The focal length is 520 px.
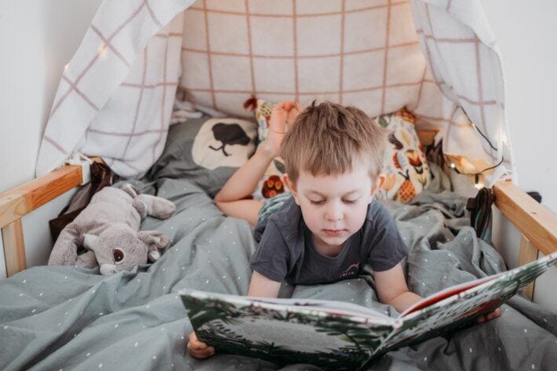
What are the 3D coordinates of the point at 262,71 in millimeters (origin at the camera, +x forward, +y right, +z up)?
(1652, -52, 362)

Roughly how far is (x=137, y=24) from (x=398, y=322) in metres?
0.94

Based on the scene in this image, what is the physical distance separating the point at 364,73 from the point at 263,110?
335 mm

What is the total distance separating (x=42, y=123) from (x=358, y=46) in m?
0.93

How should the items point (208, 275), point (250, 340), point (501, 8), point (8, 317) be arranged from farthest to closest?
point (501, 8) → point (208, 275) → point (8, 317) → point (250, 340)

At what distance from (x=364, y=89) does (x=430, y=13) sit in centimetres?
42

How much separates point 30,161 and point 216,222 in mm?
447

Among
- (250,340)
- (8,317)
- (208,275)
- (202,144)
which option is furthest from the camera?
(202,144)

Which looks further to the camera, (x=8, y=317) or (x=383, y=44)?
(x=383, y=44)

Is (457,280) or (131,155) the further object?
(131,155)

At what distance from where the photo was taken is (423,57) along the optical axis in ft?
5.38

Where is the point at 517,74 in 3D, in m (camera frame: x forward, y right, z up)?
(1.43, 0.65, 0.30)

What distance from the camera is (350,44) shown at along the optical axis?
5.25ft

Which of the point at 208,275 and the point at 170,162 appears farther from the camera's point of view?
the point at 170,162

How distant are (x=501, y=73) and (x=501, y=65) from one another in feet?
0.05

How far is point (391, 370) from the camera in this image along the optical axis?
746 mm

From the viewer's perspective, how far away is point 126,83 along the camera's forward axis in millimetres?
1434

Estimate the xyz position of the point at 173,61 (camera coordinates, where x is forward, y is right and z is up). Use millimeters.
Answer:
(1588, -320, 379)

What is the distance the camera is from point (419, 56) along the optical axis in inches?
63.9

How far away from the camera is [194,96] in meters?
1.74

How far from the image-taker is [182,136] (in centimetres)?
165

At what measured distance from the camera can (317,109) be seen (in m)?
0.96

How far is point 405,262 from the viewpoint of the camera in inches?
43.3
